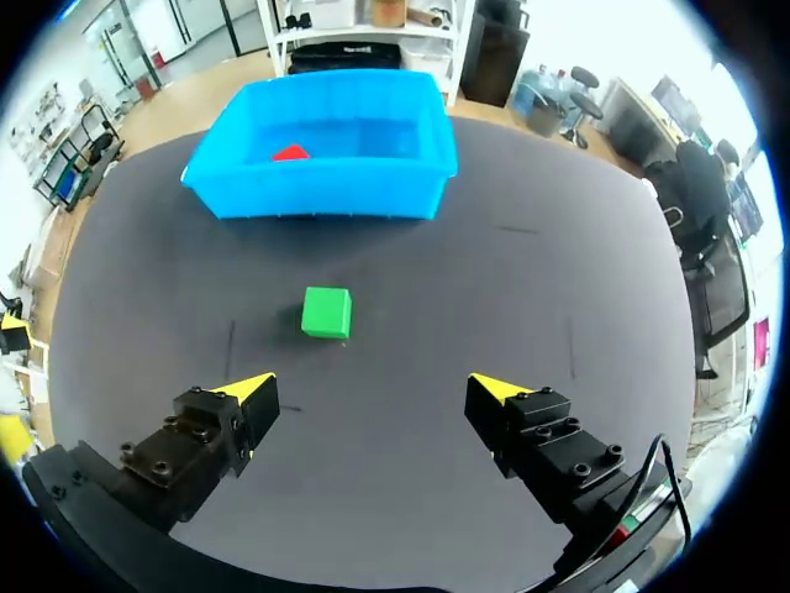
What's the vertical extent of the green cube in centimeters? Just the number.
3.0

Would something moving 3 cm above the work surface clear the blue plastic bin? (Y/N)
N

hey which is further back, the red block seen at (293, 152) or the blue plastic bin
blue plastic bin

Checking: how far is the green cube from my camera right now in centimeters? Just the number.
17.1

